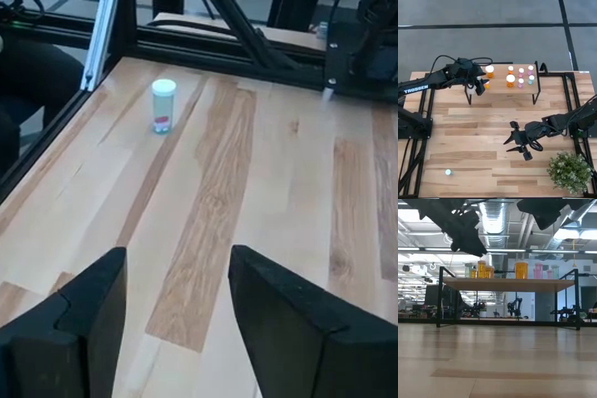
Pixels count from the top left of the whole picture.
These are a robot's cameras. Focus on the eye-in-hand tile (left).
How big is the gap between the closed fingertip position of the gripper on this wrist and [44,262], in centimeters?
24.2

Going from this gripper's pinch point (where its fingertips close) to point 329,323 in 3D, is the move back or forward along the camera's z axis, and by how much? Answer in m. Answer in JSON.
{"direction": "back", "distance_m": 0.044}

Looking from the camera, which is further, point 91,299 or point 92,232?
point 92,232

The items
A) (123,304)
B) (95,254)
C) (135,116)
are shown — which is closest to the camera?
(123,304)

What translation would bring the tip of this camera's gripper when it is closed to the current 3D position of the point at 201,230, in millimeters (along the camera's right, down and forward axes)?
(7, 11, 241)

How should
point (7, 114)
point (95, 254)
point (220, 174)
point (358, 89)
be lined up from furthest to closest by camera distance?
point (7, 114), point (358, 89), point (220, 174), point (95, 254)

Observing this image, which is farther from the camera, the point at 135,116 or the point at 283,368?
the point at 135,116

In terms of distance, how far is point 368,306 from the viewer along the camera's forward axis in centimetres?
31.7

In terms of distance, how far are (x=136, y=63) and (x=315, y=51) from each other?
0.277m

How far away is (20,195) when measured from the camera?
35.5cm

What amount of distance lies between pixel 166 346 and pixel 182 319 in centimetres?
2.5

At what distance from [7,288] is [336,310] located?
292mm

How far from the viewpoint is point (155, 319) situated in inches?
11.26

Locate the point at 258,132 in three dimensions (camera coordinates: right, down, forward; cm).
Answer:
(7.1, -8.3, 46.0)

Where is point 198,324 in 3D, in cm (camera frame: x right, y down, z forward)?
(-0.2, 10.0, 28.9)

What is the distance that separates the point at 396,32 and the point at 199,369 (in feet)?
1.464

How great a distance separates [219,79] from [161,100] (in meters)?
0.163

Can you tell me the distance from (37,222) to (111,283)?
292 mm

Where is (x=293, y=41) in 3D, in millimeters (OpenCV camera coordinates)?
(154, -263, 627)

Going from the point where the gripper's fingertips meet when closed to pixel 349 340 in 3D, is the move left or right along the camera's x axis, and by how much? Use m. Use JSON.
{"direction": "right", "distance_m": 0.028}

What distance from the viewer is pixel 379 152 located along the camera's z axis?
452mm

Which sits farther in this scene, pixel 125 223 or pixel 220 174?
pixel 220 174

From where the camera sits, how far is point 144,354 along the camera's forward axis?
0.267 meters

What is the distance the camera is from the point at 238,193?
0.389 metres

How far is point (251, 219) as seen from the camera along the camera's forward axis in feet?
1.201

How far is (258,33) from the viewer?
511 mm

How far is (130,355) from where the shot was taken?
0.870 feet
